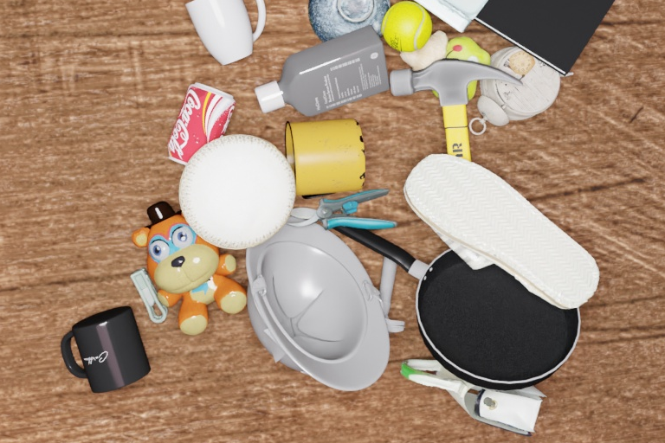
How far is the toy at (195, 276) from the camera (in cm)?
103.5
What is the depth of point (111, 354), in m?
0.994
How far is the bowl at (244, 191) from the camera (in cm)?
101.5
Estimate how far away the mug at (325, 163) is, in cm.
105.0
